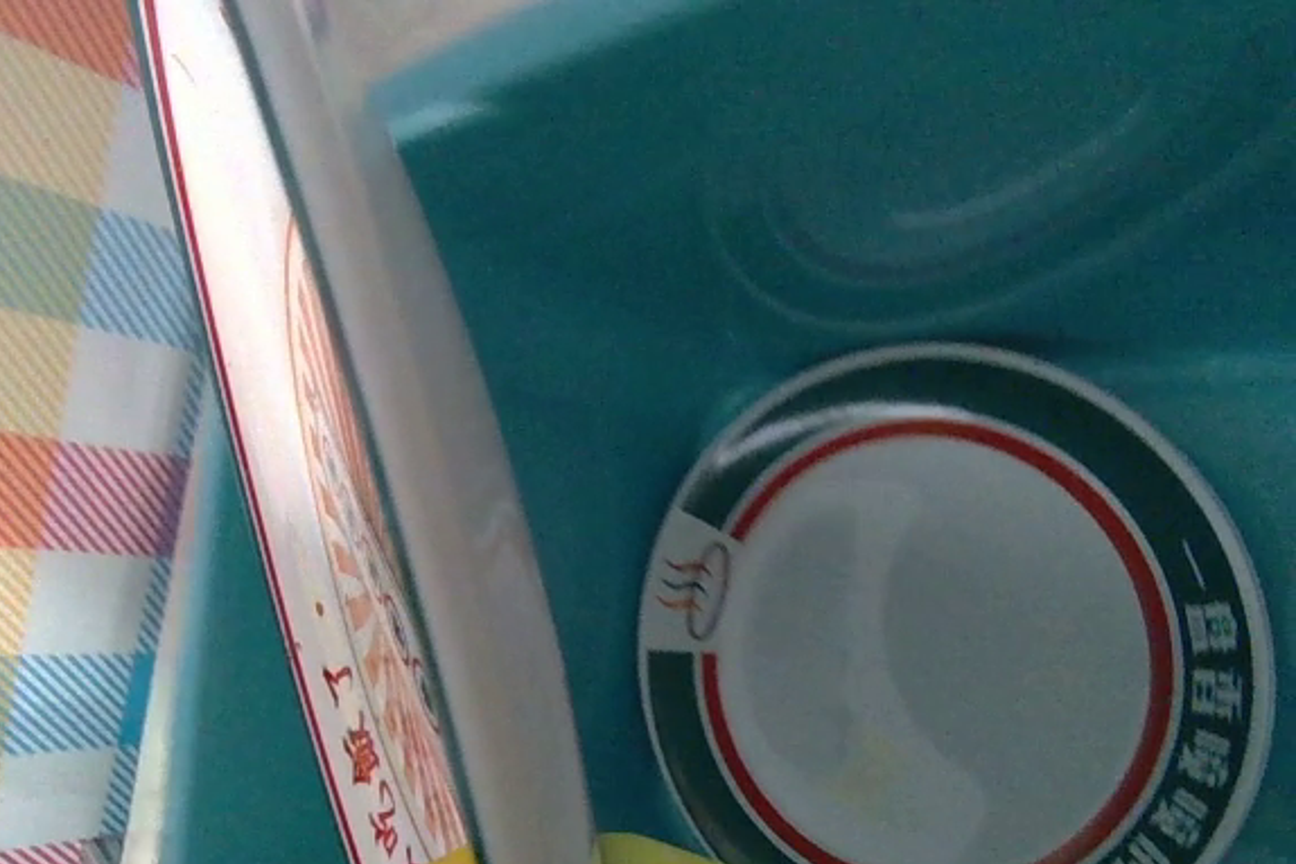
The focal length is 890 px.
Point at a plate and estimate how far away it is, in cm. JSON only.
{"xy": [958, 677], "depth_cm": 25.3}
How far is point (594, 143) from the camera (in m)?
0.170
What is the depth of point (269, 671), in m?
0.235
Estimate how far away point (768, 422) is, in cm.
29.2
